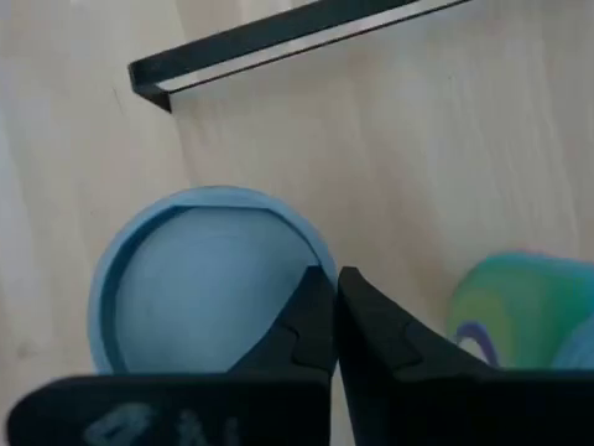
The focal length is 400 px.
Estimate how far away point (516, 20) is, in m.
0.154
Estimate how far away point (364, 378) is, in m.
0.072
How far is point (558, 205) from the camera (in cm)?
15.6
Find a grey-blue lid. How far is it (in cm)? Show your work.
Location: (204, 262)
Opposite edges: (95, 362), (288, 206)
Size in the image = √((288 - 95)² + (362 - 206)²) = 248 px
Physical size ≈ 6.5 cm
Distance = focal length × physical size / size in the image = 400 × 6.5 / 248 = 10.5 cm
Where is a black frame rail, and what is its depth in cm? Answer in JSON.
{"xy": [232, 45], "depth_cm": 14.2}
